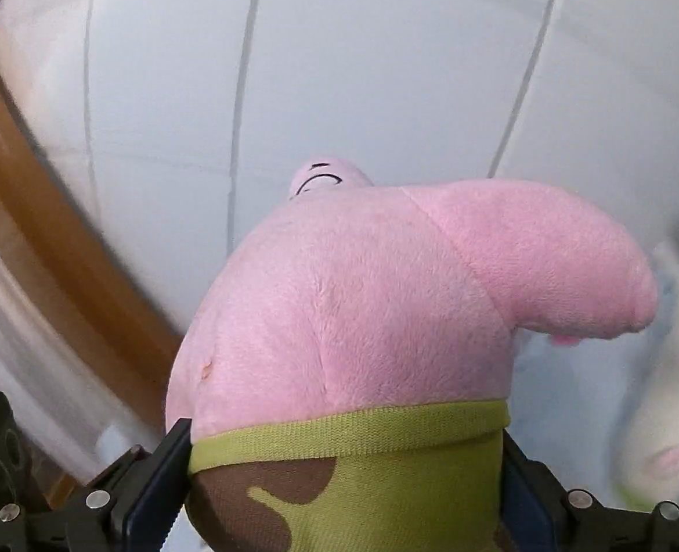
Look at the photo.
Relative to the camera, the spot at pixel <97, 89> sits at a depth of 58 cm.
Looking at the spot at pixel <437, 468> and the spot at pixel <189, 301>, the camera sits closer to the spot at pixel <437, 468>.
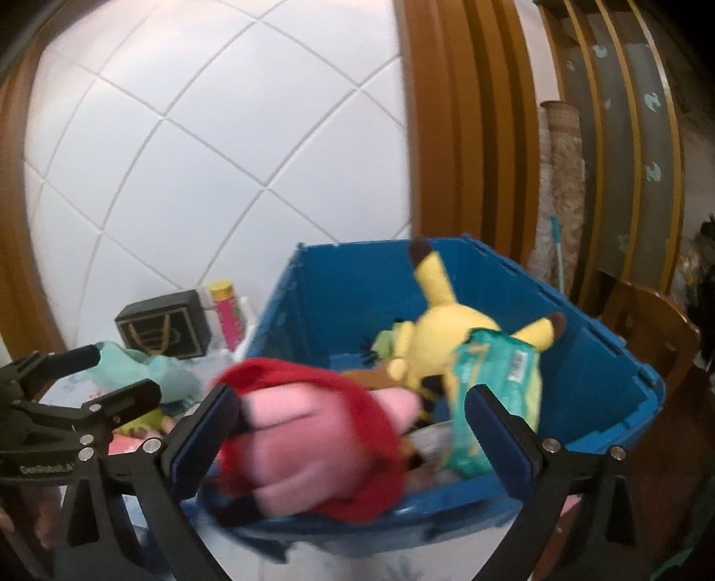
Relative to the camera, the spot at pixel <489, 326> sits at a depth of 33 cm.
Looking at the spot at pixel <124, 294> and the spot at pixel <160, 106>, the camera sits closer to the spot at pixel <160, 106>.
